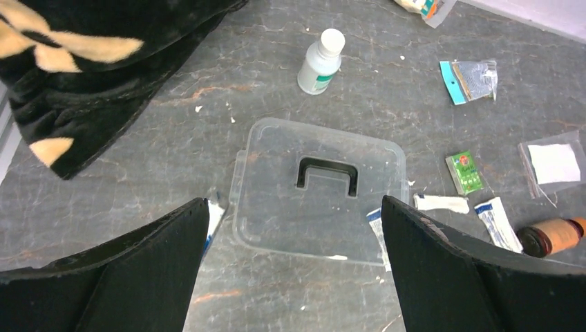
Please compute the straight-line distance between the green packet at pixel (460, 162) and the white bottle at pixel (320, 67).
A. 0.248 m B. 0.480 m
A. 0.248 m
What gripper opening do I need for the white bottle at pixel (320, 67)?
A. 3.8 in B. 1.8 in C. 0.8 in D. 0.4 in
B. 1.8 in
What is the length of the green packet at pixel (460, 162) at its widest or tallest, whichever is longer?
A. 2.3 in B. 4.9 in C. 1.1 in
A. 2.3 in
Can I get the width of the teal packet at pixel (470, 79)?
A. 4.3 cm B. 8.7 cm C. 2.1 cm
B. 8.7 cm
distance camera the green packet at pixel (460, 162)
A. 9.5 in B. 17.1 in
B. 17.1 in
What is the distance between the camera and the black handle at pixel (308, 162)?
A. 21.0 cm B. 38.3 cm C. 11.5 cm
B. 38.3 cm
